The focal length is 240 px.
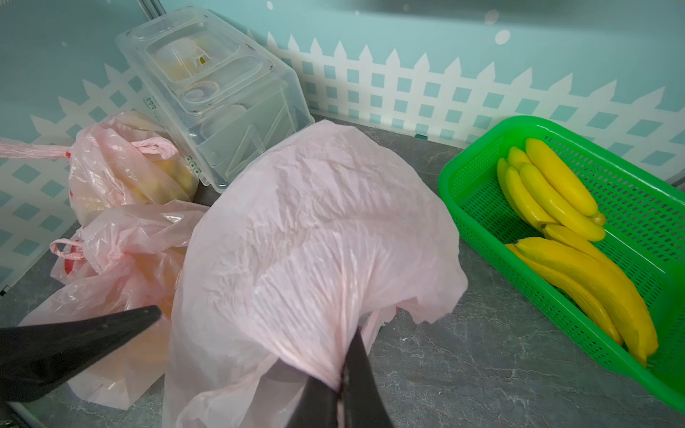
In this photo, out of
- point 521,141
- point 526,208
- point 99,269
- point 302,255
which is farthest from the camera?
point 521,141

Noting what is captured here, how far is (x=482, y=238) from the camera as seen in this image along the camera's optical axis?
34.3 centimetres

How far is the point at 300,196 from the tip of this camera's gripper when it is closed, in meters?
0.061

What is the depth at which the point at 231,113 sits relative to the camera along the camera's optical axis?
356 mm

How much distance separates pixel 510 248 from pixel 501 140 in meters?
0.212

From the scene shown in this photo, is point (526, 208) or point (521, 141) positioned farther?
point (521, 141)

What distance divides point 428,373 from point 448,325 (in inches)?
2.87

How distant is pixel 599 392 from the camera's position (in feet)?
1.054

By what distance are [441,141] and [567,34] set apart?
0.886 ft

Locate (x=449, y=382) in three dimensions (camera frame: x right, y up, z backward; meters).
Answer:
(0.160, -0.231, -0.339)

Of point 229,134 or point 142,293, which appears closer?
point 142,293

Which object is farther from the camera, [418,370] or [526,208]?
[526,208]

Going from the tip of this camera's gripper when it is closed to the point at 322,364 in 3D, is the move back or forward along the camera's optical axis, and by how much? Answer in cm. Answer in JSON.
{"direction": "back", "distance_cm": 2.5}

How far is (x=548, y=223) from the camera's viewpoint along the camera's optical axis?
1.241 feet

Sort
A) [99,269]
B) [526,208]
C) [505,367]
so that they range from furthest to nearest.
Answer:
[526,208] > [505,367] > [99,269]

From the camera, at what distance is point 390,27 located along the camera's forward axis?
463 millimetres

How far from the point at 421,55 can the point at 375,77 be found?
0.108m

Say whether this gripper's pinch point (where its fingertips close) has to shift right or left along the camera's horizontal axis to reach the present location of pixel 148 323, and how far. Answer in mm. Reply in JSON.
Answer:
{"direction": "left", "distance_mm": 131}

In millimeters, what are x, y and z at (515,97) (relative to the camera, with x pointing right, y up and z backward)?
(351, 202, -470)

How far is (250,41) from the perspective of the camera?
1.379ft

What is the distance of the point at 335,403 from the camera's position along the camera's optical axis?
2.48 inches

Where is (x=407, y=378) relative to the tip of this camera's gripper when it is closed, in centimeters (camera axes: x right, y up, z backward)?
(10.1, -17.9, -25.0)

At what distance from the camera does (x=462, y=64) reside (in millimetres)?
464

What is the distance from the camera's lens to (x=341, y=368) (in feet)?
0.232

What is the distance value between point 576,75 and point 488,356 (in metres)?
0.457

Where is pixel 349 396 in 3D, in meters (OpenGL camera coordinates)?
(0.003, -0.046, -0.062)

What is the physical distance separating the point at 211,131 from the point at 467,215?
39.3cm
